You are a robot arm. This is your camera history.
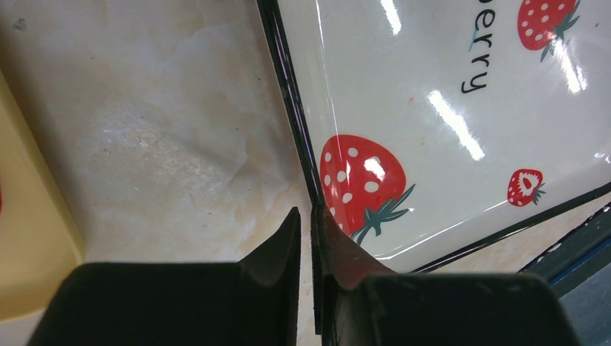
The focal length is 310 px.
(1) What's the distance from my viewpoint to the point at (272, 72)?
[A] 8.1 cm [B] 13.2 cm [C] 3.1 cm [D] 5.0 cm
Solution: [B] 13.2 cm
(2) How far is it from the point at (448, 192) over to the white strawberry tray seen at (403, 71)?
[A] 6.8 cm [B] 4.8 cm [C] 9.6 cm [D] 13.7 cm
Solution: [C] 9.6 cm
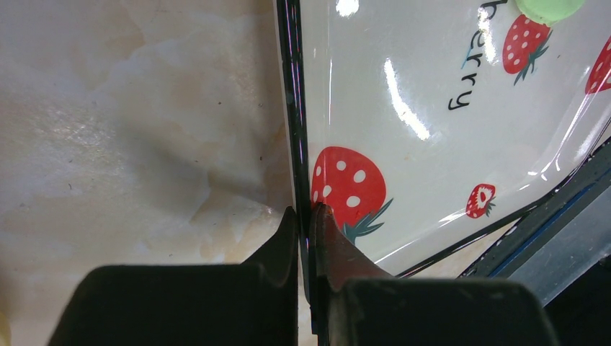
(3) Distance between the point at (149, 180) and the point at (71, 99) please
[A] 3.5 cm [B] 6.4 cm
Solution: [A] 3.5 cm
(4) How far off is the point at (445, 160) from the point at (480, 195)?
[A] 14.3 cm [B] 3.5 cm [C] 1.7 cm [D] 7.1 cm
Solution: [D] 7.1 cm
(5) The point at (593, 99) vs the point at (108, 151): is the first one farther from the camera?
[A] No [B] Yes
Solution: [B] Yes
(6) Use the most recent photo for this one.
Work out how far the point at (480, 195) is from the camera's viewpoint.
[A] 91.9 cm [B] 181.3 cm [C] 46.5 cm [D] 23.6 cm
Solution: [D] 23.6 cm
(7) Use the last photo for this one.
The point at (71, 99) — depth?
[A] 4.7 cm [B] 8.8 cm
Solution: [B] 8.8 cm
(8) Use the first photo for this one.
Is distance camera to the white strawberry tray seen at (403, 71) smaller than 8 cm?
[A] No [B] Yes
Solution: [A] No
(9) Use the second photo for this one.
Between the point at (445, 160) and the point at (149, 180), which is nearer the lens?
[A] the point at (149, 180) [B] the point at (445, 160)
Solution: [A] the point at (149, 180)
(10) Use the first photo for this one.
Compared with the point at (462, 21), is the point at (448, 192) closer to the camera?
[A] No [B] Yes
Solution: [A] No
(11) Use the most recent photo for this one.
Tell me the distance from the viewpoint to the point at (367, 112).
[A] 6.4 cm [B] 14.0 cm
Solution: [B] 14.0 cm
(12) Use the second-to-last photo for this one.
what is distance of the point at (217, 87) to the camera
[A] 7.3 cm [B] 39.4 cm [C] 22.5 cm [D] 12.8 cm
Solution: [D] 12.8 cm
